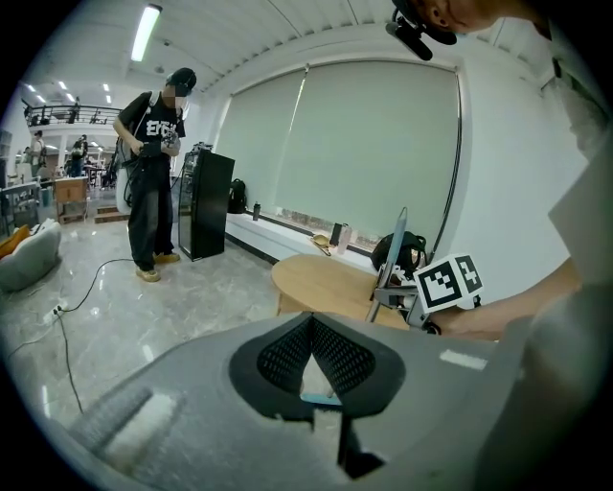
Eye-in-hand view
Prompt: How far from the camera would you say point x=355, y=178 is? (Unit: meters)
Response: 1.21m

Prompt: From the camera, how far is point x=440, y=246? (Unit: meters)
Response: 0.94m

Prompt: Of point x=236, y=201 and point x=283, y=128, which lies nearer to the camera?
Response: point x=283, y=128

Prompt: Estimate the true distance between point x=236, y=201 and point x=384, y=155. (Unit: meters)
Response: 1.82m

